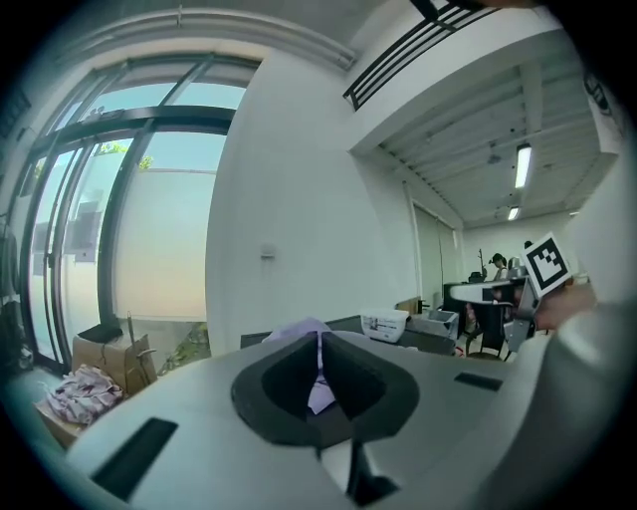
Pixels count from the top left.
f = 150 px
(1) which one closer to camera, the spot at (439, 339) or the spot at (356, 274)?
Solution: spot at (439, 339)
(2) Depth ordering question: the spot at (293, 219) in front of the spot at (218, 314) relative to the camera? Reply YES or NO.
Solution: NO
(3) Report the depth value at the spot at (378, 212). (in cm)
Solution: 155
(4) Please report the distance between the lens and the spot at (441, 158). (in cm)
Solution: 159
